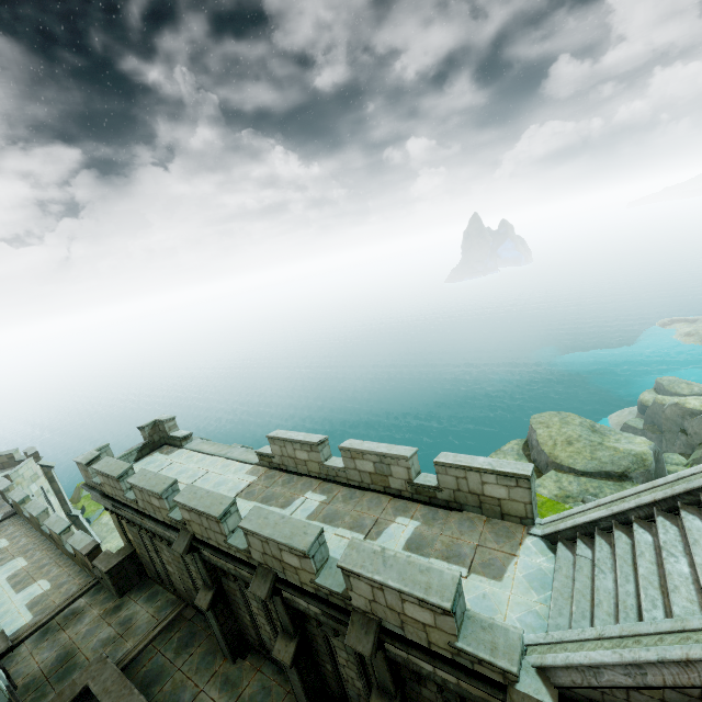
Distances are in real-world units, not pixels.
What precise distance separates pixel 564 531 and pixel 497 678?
325cm

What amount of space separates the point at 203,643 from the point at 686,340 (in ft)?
272

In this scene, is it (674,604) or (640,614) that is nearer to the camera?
(674,604)

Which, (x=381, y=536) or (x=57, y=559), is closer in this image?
(x=381, y=536)

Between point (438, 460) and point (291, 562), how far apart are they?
420 cm

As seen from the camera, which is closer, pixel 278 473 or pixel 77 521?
pixel 278 473

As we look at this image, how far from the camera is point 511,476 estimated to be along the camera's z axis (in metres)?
7.95

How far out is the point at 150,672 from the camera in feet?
38.0

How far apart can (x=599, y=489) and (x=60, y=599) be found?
23678 mm

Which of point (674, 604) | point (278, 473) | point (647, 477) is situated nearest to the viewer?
point (674, 604)

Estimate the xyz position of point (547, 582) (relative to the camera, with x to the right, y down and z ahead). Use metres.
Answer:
(3.82, 4.50, 6.81)

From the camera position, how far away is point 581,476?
14719 millimetres

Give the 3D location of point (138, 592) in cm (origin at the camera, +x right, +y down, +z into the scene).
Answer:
(-898, 1023, 1484)

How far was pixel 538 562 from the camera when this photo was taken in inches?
286

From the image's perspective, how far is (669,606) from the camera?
502 cm

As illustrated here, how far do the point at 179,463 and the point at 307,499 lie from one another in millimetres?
7452

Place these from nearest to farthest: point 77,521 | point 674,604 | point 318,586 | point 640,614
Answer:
point 674,604 < point 640,614 < point 318,586 < point 77,521

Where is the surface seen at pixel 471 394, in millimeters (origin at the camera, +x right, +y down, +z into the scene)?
(25899, 9343, 75688)

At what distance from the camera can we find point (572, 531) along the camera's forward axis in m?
7.35

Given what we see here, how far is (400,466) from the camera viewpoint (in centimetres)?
965

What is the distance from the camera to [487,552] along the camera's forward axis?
7754 mm

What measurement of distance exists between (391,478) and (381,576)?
12.5 feet

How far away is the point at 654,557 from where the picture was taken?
572 centimetres
